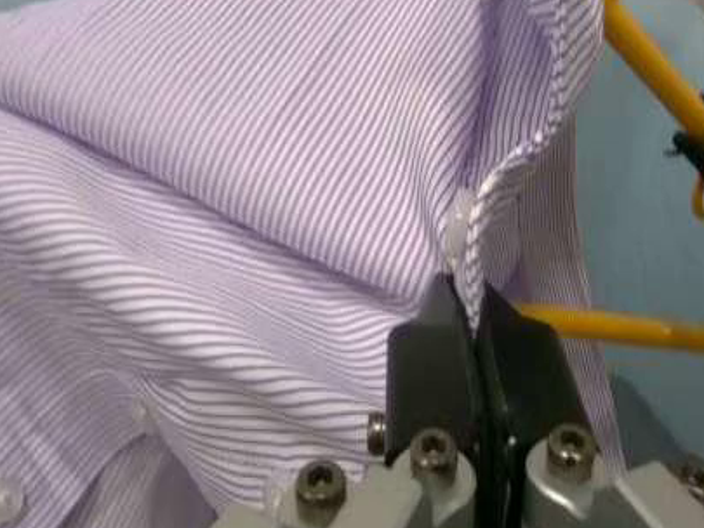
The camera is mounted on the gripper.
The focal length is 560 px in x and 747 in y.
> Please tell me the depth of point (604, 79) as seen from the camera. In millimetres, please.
631 millimetres from the camera.
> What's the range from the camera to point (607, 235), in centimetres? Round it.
I'd say 71 centimetres.
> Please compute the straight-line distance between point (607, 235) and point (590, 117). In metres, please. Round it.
They're about 0.13 metres apart.
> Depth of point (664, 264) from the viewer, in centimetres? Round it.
Maybe 66 centimetres.
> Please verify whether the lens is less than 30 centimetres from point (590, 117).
no
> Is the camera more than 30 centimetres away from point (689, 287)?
yes
